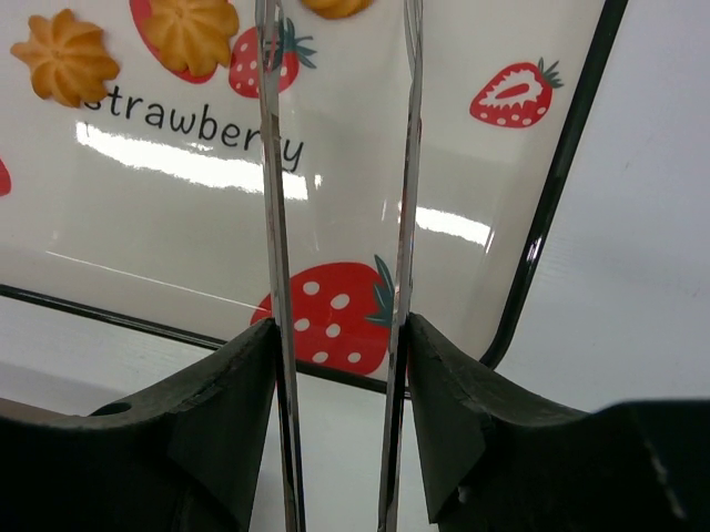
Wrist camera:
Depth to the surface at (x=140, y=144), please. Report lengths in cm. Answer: roughly 21.2 cm
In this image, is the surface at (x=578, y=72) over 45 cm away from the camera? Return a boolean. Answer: false
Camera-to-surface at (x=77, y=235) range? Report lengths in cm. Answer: roughly 21.9 cm
